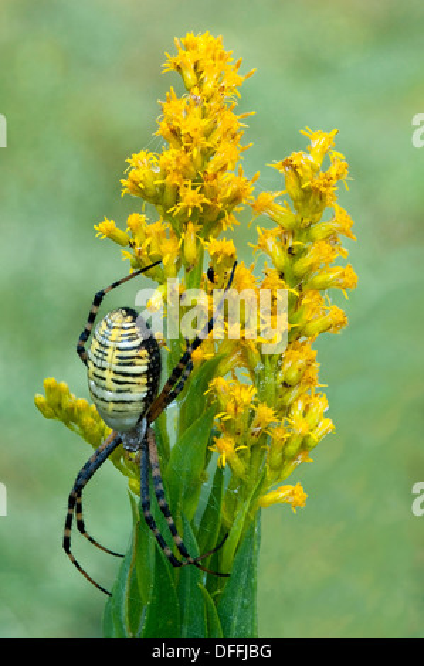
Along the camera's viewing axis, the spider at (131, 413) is 18.1 cm out.
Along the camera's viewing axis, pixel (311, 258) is 17.8 cm out.
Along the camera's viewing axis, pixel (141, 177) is 18.0 cm out.
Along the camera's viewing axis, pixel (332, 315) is 18.2 cm out.
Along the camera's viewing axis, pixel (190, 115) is 17.6 cm out.
